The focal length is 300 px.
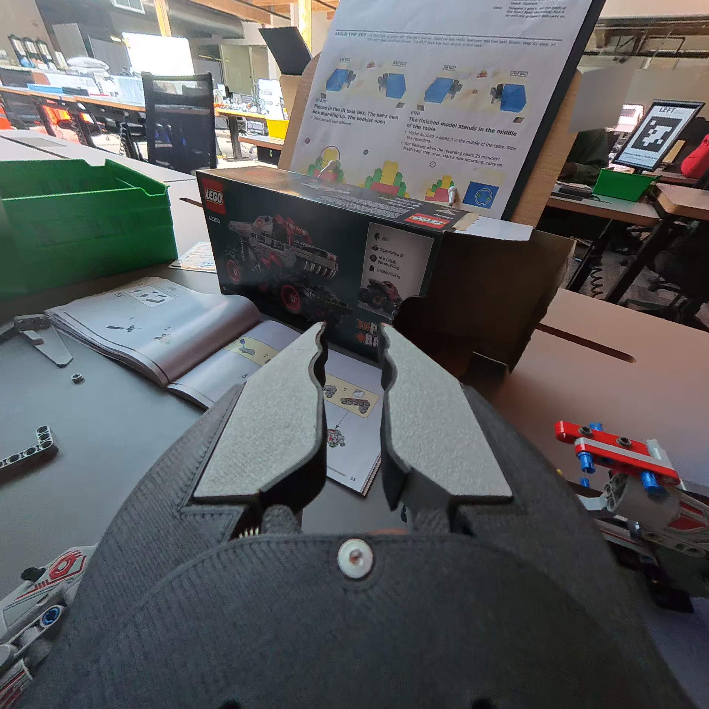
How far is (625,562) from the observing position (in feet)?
0.55

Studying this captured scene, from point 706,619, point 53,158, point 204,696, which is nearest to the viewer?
point 204,696

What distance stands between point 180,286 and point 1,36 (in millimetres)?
7574

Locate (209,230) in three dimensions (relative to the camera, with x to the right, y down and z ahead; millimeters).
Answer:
(-164, -140, 337)

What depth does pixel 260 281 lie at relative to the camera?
1.107 ft

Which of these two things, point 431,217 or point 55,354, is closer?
point 431,217

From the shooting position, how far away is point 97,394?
25.0 cm

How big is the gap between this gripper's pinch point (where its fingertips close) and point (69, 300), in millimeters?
394

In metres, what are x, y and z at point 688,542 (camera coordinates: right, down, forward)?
(0.156, 0.088, 0.139)

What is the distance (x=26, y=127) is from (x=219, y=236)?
6.30 metres

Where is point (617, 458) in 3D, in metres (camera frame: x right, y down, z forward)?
(0.123, 0.048, 0.139)

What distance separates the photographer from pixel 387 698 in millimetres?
37

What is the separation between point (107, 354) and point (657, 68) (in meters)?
7.25

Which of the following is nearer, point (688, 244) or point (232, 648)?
point (232, 648)

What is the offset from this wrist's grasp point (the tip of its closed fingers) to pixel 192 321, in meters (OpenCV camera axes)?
(-0.167, -0.020, 0.155)

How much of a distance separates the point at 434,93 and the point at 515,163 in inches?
4.89

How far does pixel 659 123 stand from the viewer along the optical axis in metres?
1.65

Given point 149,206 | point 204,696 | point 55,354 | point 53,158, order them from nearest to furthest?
1. point 204,696
2. point 55,354
3. point 149,206
4. point 53,158

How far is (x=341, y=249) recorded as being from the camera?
10.34 inches

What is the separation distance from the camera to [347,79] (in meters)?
0.37

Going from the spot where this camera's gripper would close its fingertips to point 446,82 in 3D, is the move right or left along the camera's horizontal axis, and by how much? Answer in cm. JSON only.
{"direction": "right", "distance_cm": 10.3}

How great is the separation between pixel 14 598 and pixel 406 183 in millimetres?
442

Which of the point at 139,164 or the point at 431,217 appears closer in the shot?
the point at 431,217

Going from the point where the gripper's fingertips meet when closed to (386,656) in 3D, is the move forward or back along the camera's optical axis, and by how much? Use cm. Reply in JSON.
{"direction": "back", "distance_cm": 11.3}

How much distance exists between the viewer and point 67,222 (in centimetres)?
33.7

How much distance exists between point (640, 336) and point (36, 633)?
24.18 inches

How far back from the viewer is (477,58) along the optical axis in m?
0.32
